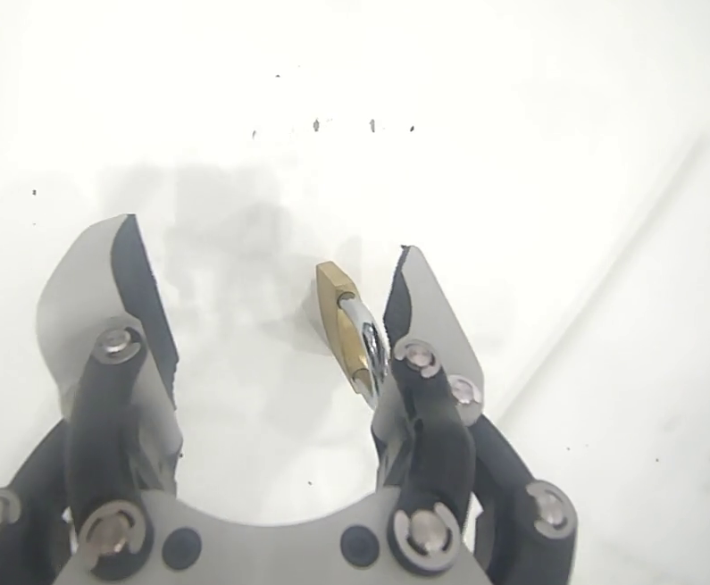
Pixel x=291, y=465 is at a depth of 20.8 cm.
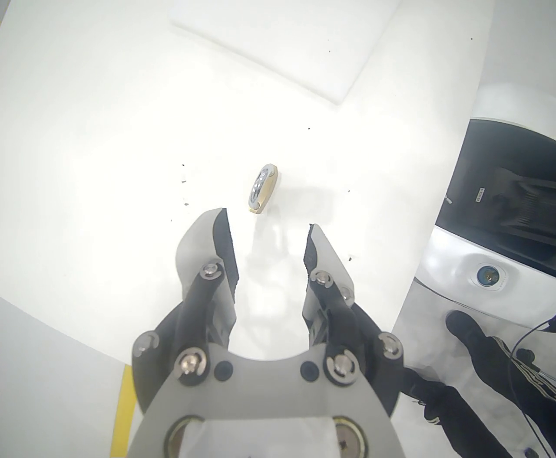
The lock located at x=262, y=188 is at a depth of 15.3 cm.
